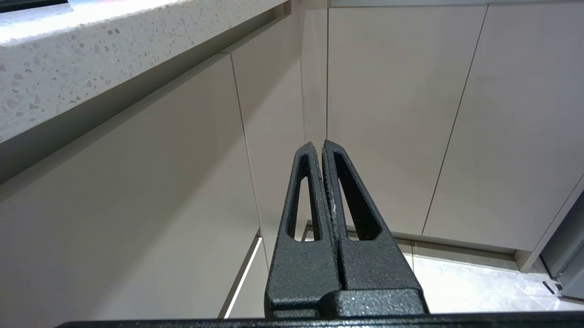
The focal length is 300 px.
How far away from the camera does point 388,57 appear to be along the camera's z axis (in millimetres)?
673

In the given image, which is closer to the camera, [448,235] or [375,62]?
[375,62]

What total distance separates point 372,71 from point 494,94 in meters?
0.278

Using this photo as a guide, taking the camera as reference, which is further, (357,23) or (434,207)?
(434,207)

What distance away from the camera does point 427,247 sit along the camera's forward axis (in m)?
1.050

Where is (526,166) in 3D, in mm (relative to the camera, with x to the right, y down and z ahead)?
(602, -6, 749)

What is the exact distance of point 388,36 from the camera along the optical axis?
64.7cm

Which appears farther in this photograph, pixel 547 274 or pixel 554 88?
pixel 547 274

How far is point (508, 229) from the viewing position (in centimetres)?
87.7

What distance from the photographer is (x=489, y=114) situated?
69.3 cm

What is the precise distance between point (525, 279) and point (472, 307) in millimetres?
214

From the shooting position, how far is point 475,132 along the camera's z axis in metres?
0.728

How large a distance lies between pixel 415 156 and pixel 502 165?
0.214 meters

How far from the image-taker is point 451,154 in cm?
77.8

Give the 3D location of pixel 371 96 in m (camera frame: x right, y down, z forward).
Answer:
(0.200, -0.180, 0.738)

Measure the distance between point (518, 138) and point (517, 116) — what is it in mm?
64

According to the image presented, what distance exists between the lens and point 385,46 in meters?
0.661

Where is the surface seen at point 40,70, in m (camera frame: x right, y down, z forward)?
(-0.120, -0.047, 0.142)

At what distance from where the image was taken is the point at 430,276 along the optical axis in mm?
958

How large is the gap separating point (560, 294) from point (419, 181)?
1.752ft

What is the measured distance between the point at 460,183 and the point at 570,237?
0.316 m
